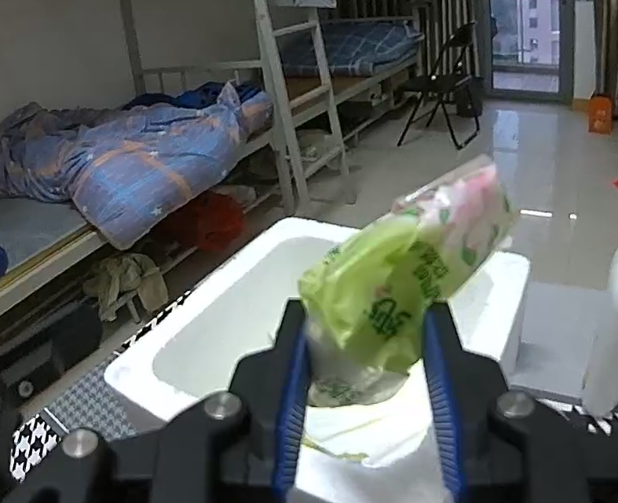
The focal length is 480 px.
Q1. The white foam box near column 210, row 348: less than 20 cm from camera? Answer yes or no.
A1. no

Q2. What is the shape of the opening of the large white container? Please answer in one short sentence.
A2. The opening is roughly rectangular with rounded corners.

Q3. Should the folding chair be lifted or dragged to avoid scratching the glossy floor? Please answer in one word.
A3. Lifted

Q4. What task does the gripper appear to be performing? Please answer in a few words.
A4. Moving a crumpled plastic bag

